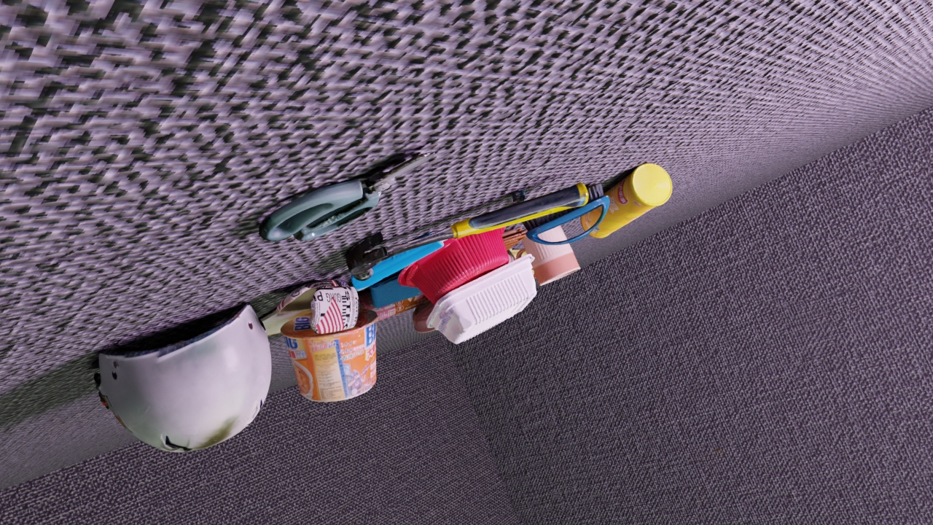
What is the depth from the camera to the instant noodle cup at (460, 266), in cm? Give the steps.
Edge pixels: (401, 284), (503, 229)
Physical size across the line of sight: about 17.7 cm
Size in the image = sqrt((503 - 401)^2 + (284 - 229)^2) = 116 px
Focal length: about 670 px
Depth = focal length * physical size / size in the image = 670 * 17.7 / 116 = 102.2 cm
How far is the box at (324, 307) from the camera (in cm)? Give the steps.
Edge pixels: (276, 310), (357, 296)
Physical size across the line of sight: about 11.6 cm
Size in the image = sqrt((357 - 276)^2 + (310 - 296)^2) = 82 px
Depth = focal length * physical size / size in the image = 670 * 11.6 / 82 = 94.8 cm
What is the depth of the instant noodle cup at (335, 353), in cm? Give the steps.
Edge pixels: (280, 330), (376, 330)
Physical size across the line of sight: about 15.1 cm
Size in the image = 376 - 280 = 96 px
Depth = focal length * physical size / size in the image = 670 * 15.1 / 96 = 105.4 cm
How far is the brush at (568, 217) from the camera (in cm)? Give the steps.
Edge pixels: (527, 237), (609, 197)
Physical size across the line of sight: about 14.5 cm
Size in the image = sqrt((609 - 527)^2 + (237 - 197)^2) = 91 px
Depth = focal length * physical size / size in the image = 670 * 14.5 / 91 = 106.8 cm
